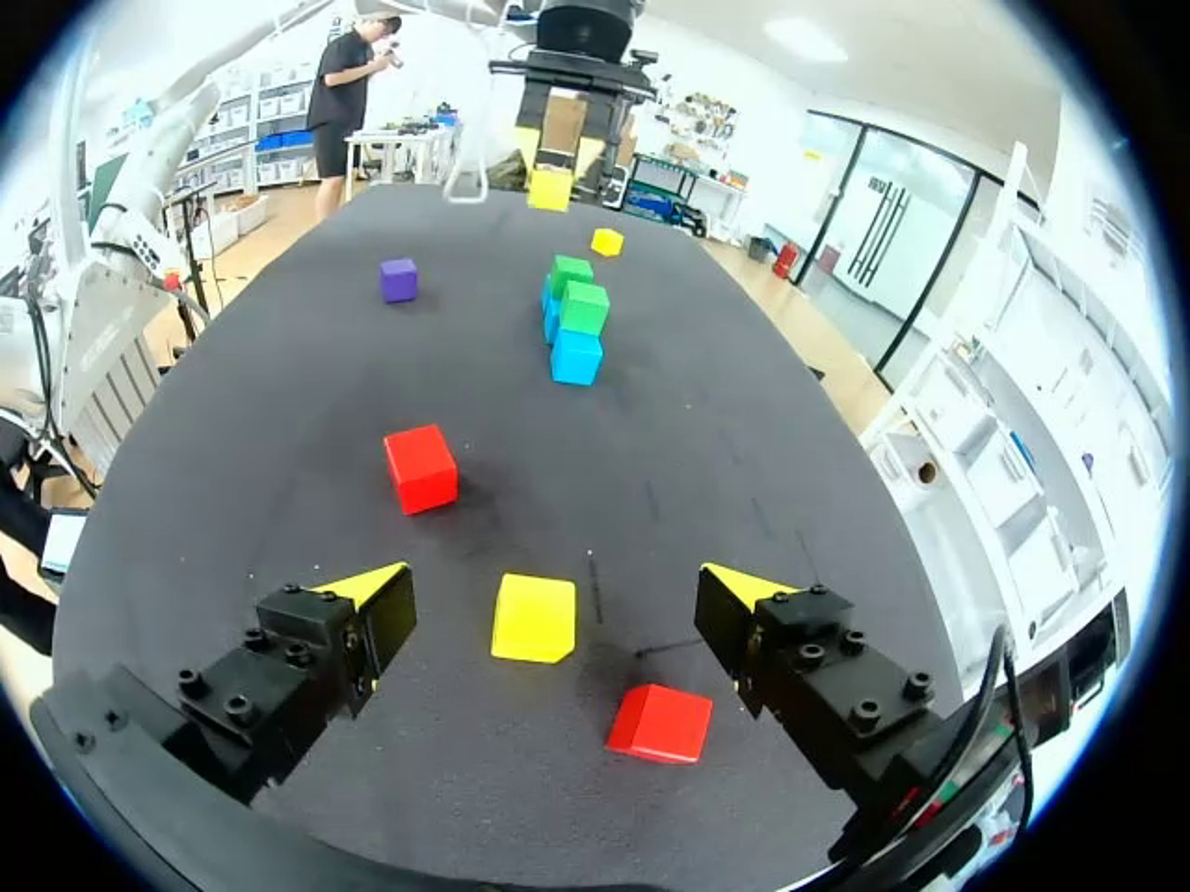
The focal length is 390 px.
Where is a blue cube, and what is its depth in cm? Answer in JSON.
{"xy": [577, 357], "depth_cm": 27.7}
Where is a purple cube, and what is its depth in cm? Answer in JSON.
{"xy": [398, 274], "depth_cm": 30.0}
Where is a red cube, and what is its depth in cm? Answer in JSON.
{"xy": [423, 469], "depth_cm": 17.5}
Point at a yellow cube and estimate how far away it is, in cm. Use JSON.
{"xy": [534, 608], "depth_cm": 14.2}
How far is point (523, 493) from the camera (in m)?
0.215
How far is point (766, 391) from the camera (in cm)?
36.4
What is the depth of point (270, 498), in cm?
16.7
